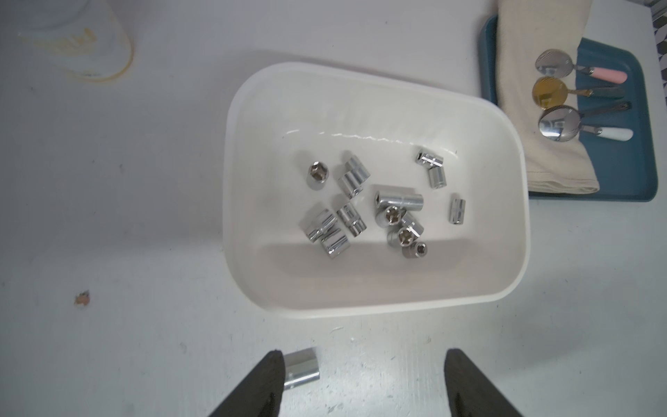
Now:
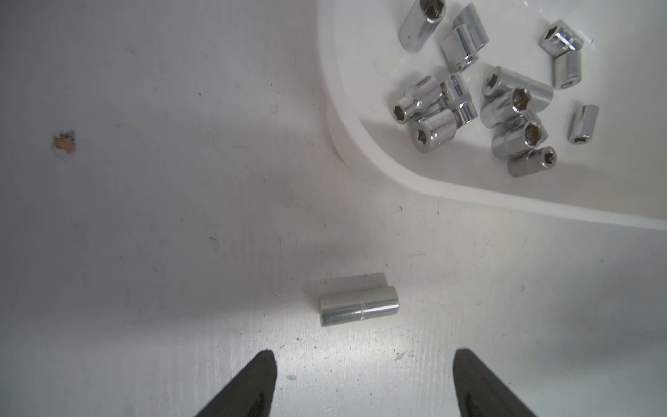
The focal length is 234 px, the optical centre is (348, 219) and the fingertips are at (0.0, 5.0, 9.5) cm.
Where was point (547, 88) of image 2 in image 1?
[418, 197]
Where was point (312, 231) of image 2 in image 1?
[254, 326]
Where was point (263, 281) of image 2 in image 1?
[219, 368]
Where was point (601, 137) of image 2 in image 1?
[473, 217]
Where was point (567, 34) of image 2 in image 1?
[430, 156]
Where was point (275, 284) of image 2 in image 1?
[228, 368]
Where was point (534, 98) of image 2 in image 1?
[409, 205]
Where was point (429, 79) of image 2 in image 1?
[327, 212]
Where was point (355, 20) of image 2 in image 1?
[272, 180]
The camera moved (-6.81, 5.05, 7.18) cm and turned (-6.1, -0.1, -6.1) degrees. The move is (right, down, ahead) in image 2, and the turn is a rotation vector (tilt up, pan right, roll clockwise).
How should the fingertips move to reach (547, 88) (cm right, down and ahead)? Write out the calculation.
Same point in image 1: (418, 197)
Lens distortion: small
Without the rotation = (418, 197) rotated by (6.1, 0.1, 6.1) degrees = (423, 179)
Shift in x = 423 - 547 = -124 px
Pixels from centre = 423 - 348 = 75 px
Depth = (focal length × move right - pixels from centre × move ahead) / shift = (234 × (-6.81) - 75 × 7.18) / (-124) = (-1593.54 - 538.5) / (-124) = -2132.04 / (-124) = 17.2 cm
Right of the camera ≈ 14.6 cm
Down from the camera ≈ -9.1 cm
From the fingertips = (right, down, depth) - fingertips = (14.6, -9.1, 17.2) - (0.0, 5.0, 9.5) = (14.6, -14.1, 7.7) cm
If I closed now, would that point be between the fingertips? no
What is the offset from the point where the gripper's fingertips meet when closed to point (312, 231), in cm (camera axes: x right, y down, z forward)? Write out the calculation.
Same point in image 1: (254, 326)
Lens distortion: small
Without the rotation = (254, 326) rotated by (6.1, 0.1, 6.1) degrees = (249, 287)
Shift in x = 249 - 312 = -63 px
Pixels from centre = 249 - 348 = -99 px
Depth = (focal length × move right - pixels from centre × move ahead) / shift = (234 × (-6.81) - (-99) × 7.18) / (-63) = (-1593.54 - (-710.82)) / (-63) = -882.72 / (-63) = 14.0 cm
Right of the camera = (x - centre x) × depth / focal length = (312 - 348) × 14.0 / 234 = -2.2 cm
Down from the camera = (y - centre y) × depth / focal length = (231 - 219) × 14.0 / 234 = 0.7 cm
From the fingertips = (right, down, depth) - fingertips = (-2.2, 0.7, 14.0) - (0.0, 5.0, 9.5) = (-2.2, -4.3, 4.5) cm
If I closed now, would that point be between the fingertips? no
